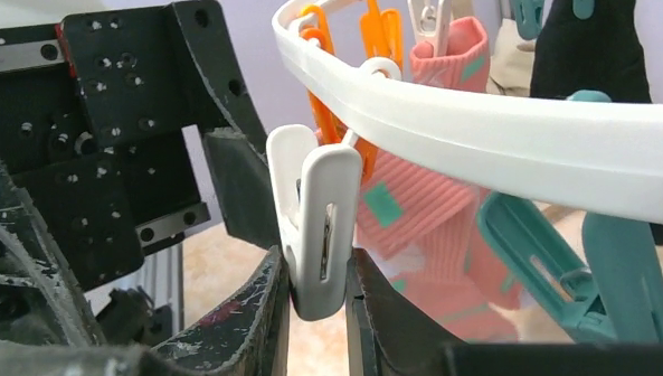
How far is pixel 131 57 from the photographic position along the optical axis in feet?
0.617

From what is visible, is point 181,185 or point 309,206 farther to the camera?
point 181,185

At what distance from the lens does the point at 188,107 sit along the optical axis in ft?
0.660

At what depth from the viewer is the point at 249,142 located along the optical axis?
6.91 inches

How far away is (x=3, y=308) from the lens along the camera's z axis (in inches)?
5.32

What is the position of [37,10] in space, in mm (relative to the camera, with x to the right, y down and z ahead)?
(-112, -67, 183)

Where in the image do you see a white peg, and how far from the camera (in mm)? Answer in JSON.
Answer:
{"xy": [315, 221], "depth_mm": 114}

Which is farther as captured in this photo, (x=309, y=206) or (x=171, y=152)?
(x=171, y=152)

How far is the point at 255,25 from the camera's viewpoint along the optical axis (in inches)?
30.74

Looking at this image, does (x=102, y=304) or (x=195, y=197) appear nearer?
(x=195, y=197)

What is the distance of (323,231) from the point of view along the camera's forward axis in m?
0.117

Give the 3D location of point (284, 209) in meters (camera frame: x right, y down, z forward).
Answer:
(-0.012, 0.006, 0.124)

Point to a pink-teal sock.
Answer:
(423, 232)

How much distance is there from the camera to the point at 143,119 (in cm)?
19.2

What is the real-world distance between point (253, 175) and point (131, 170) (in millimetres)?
63

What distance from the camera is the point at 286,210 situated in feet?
0.406

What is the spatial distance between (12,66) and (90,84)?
25 mm

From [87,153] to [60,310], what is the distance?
0.235 ft

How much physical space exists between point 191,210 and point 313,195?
120 millimetres
